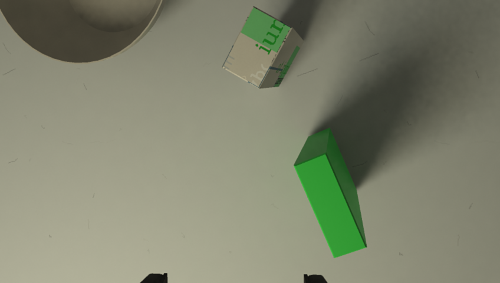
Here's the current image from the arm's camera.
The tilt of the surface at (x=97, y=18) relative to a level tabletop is 0 deg.
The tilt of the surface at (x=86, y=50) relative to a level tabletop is 60 deg.
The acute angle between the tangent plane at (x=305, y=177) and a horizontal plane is 0 deg.
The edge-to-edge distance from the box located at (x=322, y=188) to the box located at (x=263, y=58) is 5.0 cm.
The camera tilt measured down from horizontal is 76 deg.
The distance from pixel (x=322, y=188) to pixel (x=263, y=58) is 9.1 cm.
